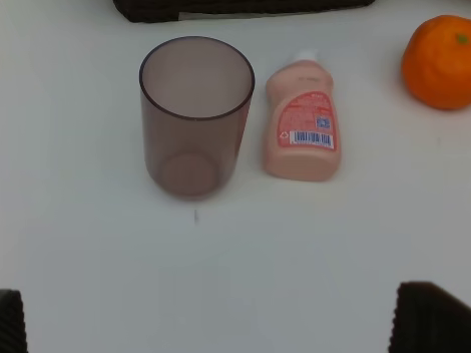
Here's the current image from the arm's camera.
**Suppose the photo is turned upside down. Does the mauve cup end up nearer the top than the pink bottle seen at column 301, row 137?**
no

**If the picture were mirrored horizontally, on which side of the mauve cup would the pink bottle seen at column 301, row 137 show up, right or left?**
left

**Do you disagree or agree: the gripper isn't to the right of the pink bottle seen at column 301, row 137 in the wrist camera image.**
agree

